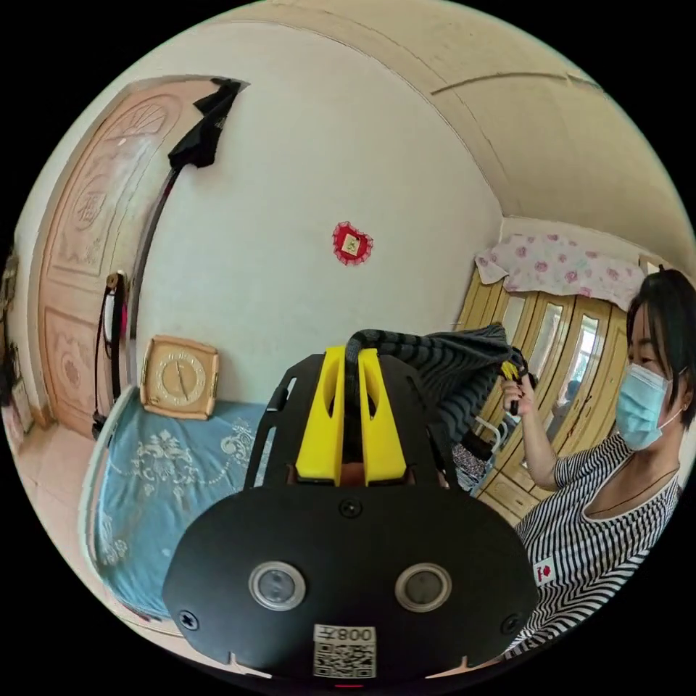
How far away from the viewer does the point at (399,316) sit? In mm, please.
About 1644 millimeters.
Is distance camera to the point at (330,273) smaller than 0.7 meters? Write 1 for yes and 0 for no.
0
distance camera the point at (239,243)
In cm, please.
About 88.3 centimeters.
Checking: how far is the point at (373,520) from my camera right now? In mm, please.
About 45 millimeters.
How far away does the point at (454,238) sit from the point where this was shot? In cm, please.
About 164.0 centimeters.
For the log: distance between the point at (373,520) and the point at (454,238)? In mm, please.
About 2212 millimeters.
